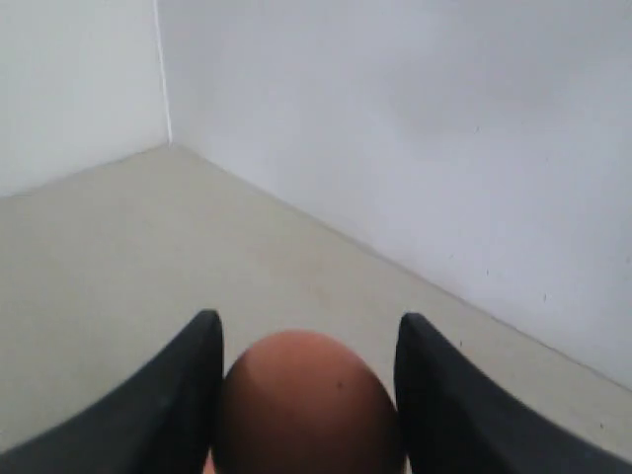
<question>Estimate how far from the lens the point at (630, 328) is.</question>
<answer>Roughly 394 millimetres from the viewpoint.</answer>
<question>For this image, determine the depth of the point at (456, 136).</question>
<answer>About 424 millimetres.</answer>
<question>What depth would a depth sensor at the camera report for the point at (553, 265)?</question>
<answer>Roughly 414 millimetres from the viewpoint.</answer>
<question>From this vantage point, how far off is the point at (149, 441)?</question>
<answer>Estimated at 68 millimetres.</answer>
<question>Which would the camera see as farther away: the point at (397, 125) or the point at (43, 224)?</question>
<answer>The point at (43, 224) is more distant.</answer>
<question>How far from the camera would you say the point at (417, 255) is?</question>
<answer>It's roughly 515 millimetres from the lens.</answer>
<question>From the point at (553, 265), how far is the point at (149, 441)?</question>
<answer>Around 412 millimetres, point to point.</answer>
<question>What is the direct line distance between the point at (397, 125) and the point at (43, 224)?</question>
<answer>They're about 433 millimetres apart.</answer>
